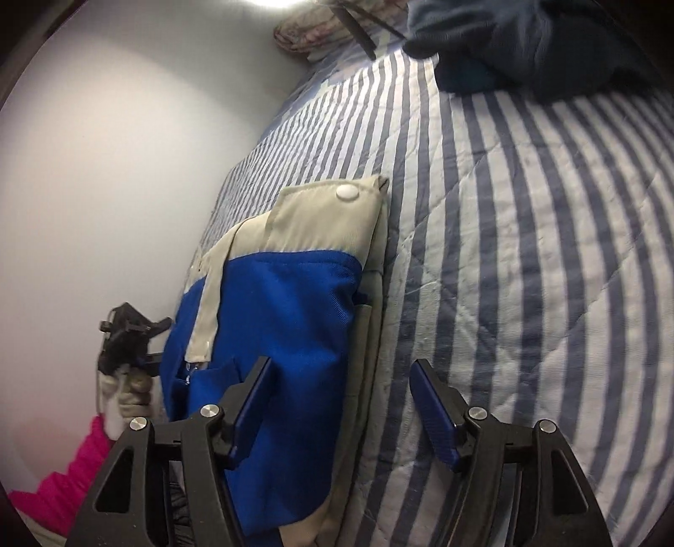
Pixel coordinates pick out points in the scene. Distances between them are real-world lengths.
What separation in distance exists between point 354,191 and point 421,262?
62 mm

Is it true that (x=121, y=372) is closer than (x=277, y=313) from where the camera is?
No

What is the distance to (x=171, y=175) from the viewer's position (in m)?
0.507

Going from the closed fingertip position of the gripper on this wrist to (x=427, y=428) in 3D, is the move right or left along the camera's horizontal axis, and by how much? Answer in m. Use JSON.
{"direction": "right", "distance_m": 0.035}

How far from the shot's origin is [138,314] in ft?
1.022

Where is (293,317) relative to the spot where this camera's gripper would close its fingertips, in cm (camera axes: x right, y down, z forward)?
(-2.4, -2.3, 0.2)

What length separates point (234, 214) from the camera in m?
0.428

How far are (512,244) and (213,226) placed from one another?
562 mm

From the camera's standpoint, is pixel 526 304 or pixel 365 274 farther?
pixel 365 274

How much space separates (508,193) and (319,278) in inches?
4.65

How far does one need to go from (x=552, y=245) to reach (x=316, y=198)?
0.146 meters

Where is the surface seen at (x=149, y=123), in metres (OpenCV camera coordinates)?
(-0.493, -0.437, 0.434)

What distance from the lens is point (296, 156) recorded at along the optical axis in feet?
1.090

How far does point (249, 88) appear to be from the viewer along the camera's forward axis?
2.075 feet

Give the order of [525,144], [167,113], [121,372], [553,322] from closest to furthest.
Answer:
[553,322] → [525,144] → [121,372] → [167,113]

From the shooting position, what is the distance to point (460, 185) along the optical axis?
0.141 meters

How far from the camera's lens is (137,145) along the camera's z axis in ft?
1.389

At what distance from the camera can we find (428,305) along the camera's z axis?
13.2 cm

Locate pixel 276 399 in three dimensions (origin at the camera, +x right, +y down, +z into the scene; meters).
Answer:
(-0.030, 0.053, 0.116)

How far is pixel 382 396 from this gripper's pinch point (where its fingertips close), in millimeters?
31

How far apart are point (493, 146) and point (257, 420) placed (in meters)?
0.205

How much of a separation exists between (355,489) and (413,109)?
0.310m

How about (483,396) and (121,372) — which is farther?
(121,372)

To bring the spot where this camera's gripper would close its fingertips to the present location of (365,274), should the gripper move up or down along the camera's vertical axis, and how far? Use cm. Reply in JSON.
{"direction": "up", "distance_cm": 4.6}

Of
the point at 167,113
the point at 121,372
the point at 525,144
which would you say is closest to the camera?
the point at 525,144

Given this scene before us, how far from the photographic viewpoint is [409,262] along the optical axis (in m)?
0.150

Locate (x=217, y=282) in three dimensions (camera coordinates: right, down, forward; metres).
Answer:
(-0.106, -0.007, 0.211)
